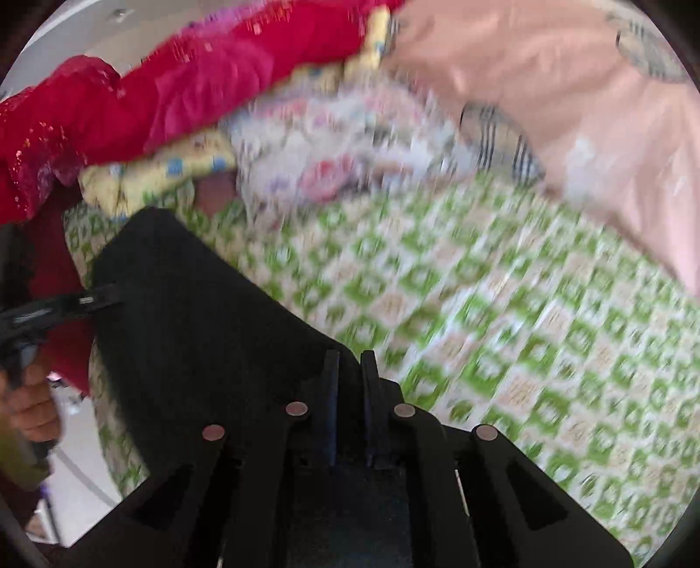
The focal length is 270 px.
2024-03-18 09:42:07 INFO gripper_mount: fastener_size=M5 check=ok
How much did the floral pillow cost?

Can't tell from the photo.

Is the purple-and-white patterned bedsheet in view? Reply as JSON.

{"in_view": false, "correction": "The patterned bedsheet is green and white, not purple and white."}

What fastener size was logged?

The logged fastener size is M5.

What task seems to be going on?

Handling or folding dark cloth on a bed.

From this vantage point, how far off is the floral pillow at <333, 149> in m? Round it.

Maybe 0.38 m.

